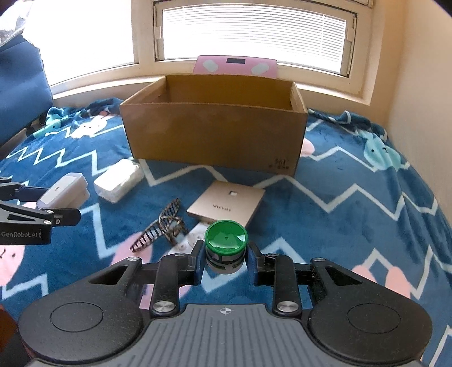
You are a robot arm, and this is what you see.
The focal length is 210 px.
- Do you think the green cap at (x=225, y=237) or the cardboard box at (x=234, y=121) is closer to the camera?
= green cap
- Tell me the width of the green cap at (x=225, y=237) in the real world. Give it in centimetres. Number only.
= 2.7
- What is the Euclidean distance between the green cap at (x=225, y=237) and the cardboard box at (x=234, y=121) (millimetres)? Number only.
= 245
